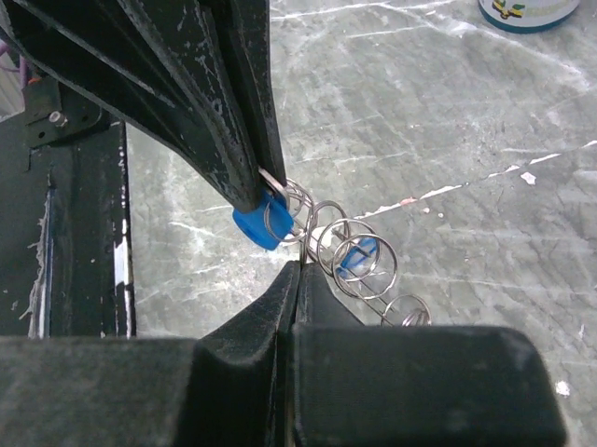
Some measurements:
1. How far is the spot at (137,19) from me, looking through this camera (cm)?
7.8 cm
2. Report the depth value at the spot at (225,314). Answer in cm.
24.7 cm
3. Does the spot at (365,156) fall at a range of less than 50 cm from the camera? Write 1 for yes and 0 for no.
1
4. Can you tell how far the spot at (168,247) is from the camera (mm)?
275 mm
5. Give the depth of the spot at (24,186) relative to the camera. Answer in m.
0.327 m
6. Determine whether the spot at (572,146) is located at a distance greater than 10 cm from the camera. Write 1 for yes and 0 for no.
1
